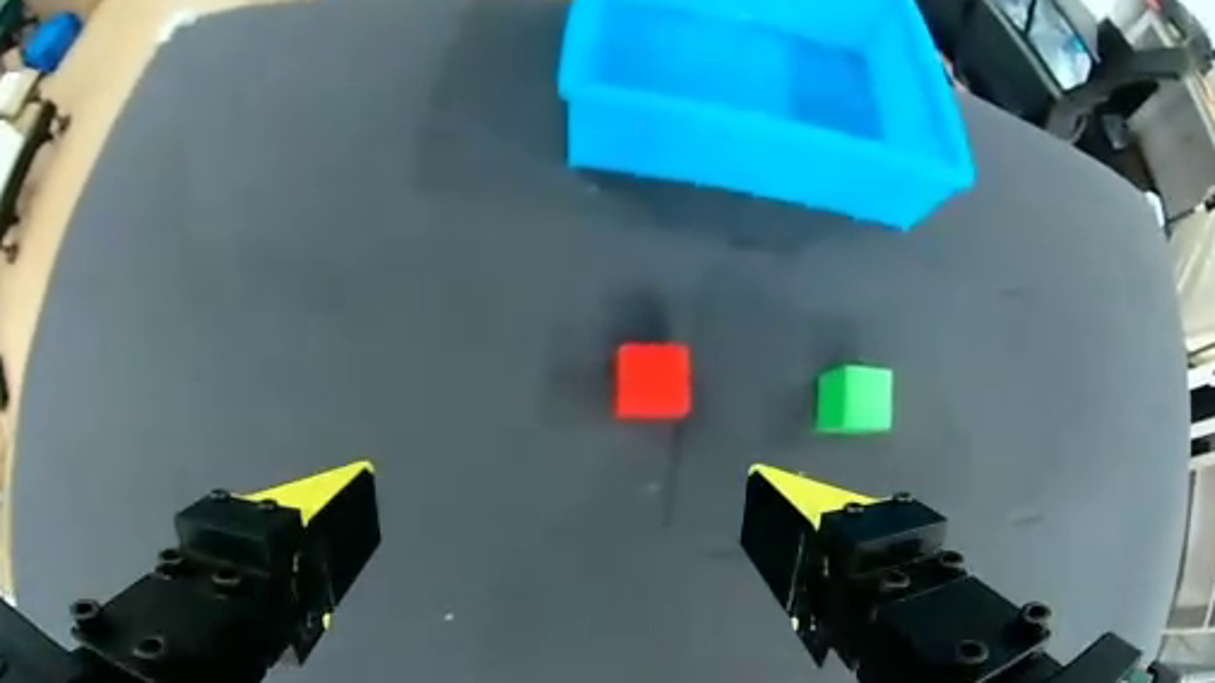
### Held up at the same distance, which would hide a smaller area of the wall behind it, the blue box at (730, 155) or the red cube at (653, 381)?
the red cube

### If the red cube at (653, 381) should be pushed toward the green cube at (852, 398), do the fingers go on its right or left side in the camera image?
left

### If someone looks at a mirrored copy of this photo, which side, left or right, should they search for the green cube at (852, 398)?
left

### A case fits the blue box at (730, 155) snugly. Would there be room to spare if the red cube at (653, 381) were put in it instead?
yes

